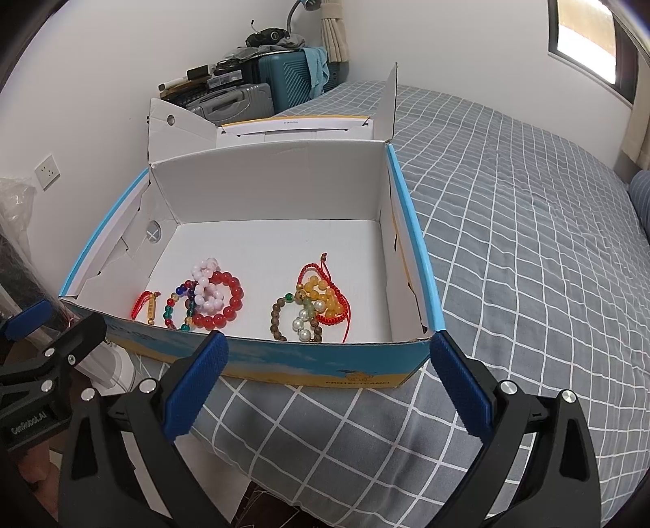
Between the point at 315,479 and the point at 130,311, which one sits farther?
the point at 130,311

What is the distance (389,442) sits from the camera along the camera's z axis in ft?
0.546

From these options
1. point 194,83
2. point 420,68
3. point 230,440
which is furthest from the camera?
point 420,68

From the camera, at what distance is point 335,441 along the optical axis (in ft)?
0.562

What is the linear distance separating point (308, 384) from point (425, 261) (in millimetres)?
140

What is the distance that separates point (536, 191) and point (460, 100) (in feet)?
2.097

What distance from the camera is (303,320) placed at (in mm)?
246

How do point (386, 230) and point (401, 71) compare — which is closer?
point (386, 230)

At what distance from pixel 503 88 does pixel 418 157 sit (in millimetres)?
763

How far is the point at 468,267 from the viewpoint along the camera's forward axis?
0.934ft

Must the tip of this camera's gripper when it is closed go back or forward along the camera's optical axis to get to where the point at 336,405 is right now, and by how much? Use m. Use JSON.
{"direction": "forward", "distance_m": 0.065}

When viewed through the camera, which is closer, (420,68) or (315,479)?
(315,479)

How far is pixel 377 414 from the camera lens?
185 millimetres

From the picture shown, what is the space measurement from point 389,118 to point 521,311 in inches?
11.45

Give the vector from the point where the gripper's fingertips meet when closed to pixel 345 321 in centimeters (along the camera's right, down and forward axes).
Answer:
(1.4, 2.0, 12.0)

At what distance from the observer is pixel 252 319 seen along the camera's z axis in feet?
0.825

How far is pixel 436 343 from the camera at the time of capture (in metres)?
0.102

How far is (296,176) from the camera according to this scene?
297 millimetres

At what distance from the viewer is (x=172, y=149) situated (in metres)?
0.321

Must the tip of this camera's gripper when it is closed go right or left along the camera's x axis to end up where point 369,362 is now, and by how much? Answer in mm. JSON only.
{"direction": "right", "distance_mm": 22}

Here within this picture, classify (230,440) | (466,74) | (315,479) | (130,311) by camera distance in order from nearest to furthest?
(315,479)
(230,440)
(130,311)
(466,74)

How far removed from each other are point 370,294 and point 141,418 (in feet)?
0.795

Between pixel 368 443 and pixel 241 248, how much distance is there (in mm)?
274

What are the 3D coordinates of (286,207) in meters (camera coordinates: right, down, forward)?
(-0.062, -0.079, 0.335)

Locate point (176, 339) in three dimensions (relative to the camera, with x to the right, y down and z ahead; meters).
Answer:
(-0.104, 0.050, 0.140)

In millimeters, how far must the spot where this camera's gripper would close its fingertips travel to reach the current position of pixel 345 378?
66

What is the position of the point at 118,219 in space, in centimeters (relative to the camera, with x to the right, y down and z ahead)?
(-26.4, -5.7, 22.3)
